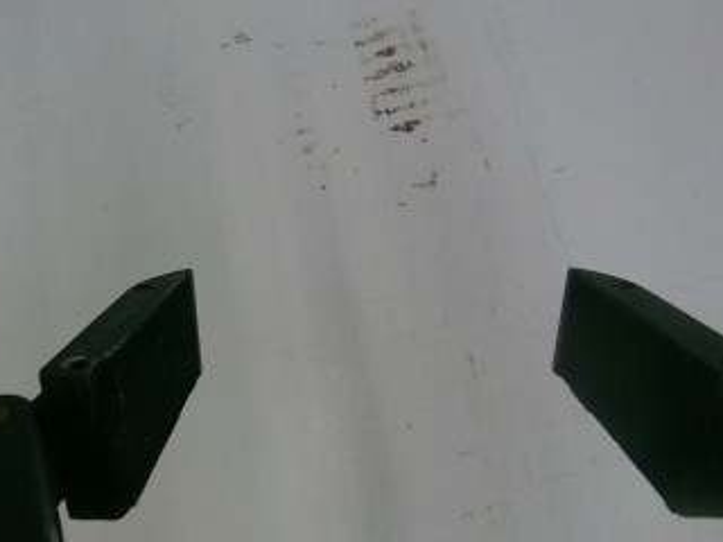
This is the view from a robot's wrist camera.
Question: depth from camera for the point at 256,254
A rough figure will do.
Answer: About 10 in.

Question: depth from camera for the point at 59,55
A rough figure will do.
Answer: About 10 in.

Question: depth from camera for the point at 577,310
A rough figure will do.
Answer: About 4 in.

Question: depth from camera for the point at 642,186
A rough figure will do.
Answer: About 11 in.

